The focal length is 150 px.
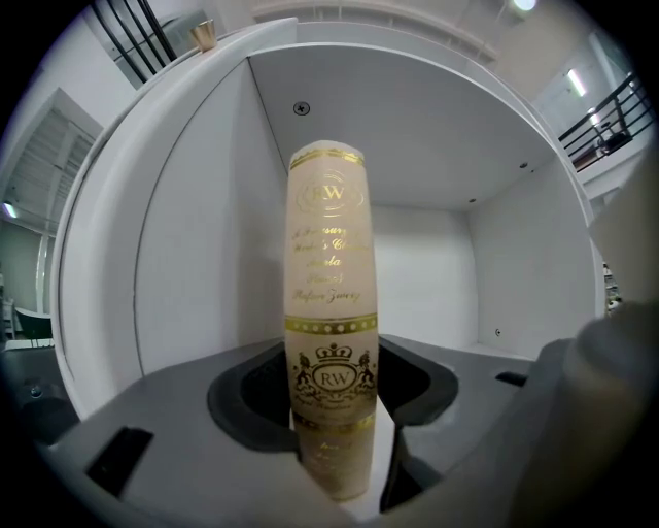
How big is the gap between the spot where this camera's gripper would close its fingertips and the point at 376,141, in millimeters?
191

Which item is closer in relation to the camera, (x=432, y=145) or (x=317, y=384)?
(x=317, y=384)

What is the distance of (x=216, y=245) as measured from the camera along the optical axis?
0.066m

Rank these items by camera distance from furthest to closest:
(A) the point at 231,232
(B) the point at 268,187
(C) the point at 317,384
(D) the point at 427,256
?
(D) the point at 427,256, (B) the point at 268,187, (A) the point at 231,232, (C) the point at 317,384

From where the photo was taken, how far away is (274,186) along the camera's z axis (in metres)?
0.145

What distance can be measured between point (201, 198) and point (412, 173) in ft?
0.778

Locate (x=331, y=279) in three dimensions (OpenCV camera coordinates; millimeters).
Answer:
(0, 7, 61)

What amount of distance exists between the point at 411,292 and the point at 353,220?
9.66 inches

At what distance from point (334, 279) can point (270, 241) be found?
0.100m

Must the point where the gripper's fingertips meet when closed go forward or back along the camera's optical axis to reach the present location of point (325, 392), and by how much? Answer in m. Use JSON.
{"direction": "back", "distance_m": 0.055}

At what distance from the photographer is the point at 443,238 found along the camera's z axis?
27.7 centimetres

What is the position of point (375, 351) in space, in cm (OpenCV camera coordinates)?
(2.0, 4.1, 6.5)

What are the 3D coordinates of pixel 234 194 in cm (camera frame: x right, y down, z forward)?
(-5.7, -4.0, 7.9)

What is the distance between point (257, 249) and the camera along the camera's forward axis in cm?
11.3

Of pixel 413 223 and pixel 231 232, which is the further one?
pixel 413 223

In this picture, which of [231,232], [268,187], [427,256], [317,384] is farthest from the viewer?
[427,256]

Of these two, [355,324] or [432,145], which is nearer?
[355,324]

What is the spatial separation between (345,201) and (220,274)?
0.071 m

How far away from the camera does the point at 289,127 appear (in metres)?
0.119

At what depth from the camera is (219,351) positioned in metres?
0.060

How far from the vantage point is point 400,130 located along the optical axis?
0.401ft

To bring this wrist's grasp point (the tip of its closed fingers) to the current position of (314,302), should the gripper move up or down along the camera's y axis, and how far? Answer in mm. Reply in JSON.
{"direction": "up", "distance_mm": 37}

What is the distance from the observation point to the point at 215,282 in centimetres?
6.5

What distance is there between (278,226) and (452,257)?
1.078 ft

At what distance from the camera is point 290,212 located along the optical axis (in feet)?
0.236

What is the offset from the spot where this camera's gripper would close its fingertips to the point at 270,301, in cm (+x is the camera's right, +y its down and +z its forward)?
(-6.3, -1.8, 2.3)

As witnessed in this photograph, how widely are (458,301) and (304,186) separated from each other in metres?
0.358
